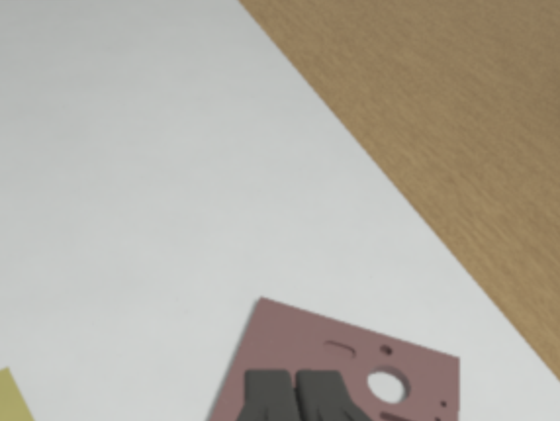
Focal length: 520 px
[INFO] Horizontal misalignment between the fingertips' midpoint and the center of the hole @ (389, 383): 22.4 centimetres
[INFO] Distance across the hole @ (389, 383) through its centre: 3.5 centimetres
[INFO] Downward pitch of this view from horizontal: 39 deg
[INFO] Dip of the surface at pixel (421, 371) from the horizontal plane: 0 deg
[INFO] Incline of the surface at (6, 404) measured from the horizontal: 0 deg
